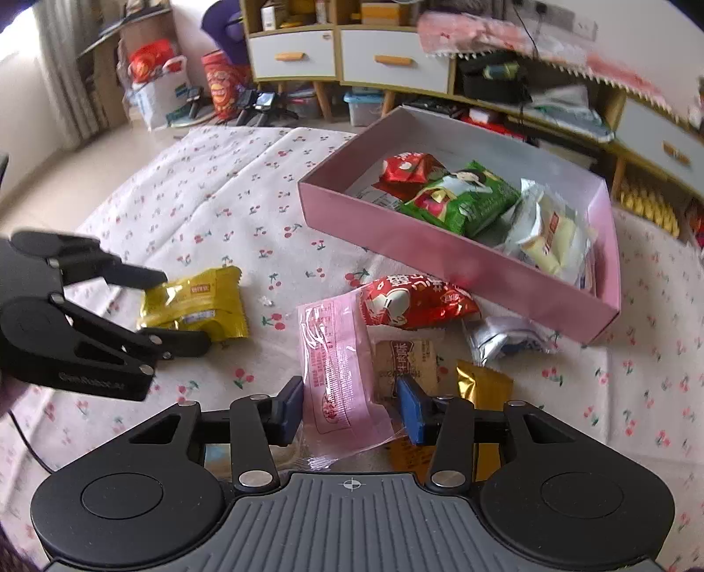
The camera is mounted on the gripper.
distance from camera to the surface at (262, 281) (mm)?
238 millimeters.
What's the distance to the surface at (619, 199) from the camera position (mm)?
827 millimeters.
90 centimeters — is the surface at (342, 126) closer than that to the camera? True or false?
False.
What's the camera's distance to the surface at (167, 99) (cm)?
126.7 centimeters.
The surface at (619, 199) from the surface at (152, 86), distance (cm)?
209.5 centimeters.
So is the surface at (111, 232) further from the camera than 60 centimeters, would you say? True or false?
False.
